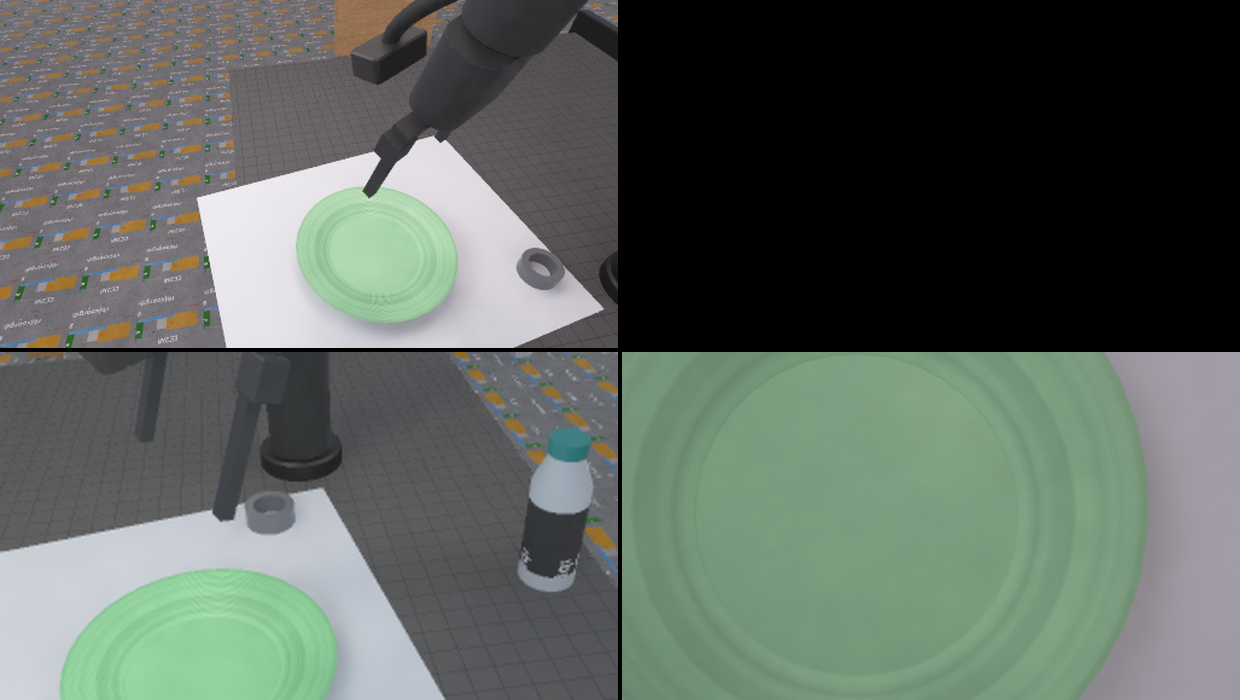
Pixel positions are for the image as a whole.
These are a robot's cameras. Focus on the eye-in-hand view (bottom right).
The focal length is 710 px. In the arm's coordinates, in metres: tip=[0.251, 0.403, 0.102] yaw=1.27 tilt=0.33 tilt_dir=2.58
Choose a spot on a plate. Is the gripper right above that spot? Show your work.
Plate: at (849, 526)
Going straight down, the gripper lands at: (881, 555)
Offset right in the image ~ -0.012 m
Offset up in the image ~ 0.011 m
Image right, in the arm's axes = (cos(yaw), sin(yaw)) = (cos(1.27), sin(1.27)) = (0.296, 0.955)
Image up, in the arm's axes = (-sin(yaw), cos(yaw)) = (-0.955, 0.296)
Move = offset right * image right + offset up * image up = -0.012 * (0.296, 0.955) + 0.011 * (-0.955, 0.296) = (-0.014, -0.008) m
Target = tip + move = (0.251, 0.403) + (-0.014, -0.008) = (0.237, 0.395) m
Length of the move = sqrt((-0.014)**2 + (-0.008)**2) = 0.016 m
Lined up (within 0.02 m)? 0.016 < 0.02, so yes
